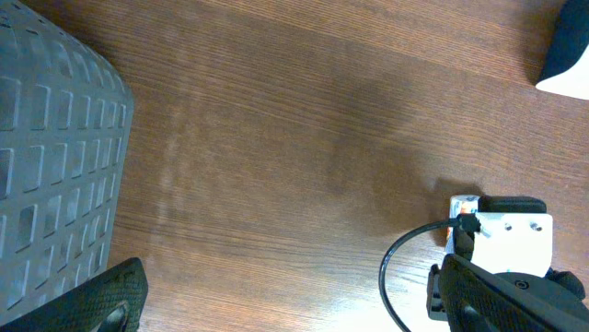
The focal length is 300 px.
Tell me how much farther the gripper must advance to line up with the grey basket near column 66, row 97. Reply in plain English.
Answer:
Counting only the direction the gripper points, the grey basket near column 66, row 97 is ahead of the jaw tips by 0.131 m.
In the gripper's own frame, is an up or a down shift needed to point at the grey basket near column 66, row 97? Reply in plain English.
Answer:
For pointing at the grey basket near column 66, row 97, the required vertical shift in gripper coordinates is up.
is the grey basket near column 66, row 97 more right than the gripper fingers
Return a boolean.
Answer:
False
